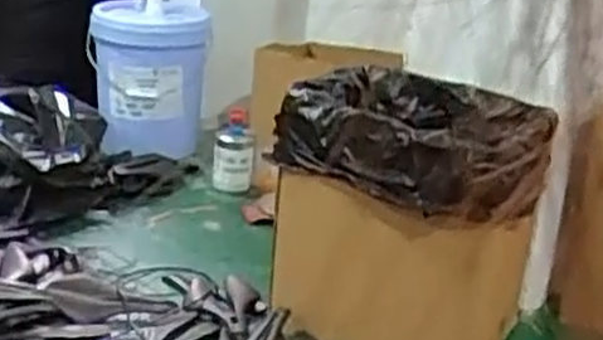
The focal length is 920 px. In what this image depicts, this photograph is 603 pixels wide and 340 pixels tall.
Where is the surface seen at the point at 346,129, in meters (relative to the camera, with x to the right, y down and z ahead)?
(0.067, -0.061, 1.364)

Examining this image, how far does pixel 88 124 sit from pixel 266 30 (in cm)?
90.6

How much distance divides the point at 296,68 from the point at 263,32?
566 mm

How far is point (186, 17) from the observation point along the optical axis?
2.199 m

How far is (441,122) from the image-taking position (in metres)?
1.595

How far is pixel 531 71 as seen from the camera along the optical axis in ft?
5.488

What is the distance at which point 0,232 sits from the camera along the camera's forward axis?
1.746 metres

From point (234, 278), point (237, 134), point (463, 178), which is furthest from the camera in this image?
point (237, 134)

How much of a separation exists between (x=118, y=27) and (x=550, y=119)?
3.555 ft

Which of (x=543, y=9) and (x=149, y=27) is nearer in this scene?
(x=543, y=9)

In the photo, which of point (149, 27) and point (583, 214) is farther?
point (149, 27)

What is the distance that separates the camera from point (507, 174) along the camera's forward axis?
1.348m

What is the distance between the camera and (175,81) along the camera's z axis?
86.45 inches

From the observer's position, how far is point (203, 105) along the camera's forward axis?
2.385 m

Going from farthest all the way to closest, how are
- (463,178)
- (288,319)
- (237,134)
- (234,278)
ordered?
(237,134), (234,278), (288,319), (463,178)

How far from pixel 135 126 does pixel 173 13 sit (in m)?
0.294

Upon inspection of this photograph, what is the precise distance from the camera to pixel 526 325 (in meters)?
1.630

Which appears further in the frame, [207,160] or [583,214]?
[207,160]

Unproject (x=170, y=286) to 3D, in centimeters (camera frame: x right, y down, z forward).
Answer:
(-23.9, 21.3, 166.6)

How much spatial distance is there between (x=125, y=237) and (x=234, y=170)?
12.95 inches

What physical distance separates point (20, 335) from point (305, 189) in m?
0.511

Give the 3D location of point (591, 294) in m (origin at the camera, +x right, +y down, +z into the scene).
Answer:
(0.500, 0.214, 1.604)

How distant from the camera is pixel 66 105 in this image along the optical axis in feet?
6.304
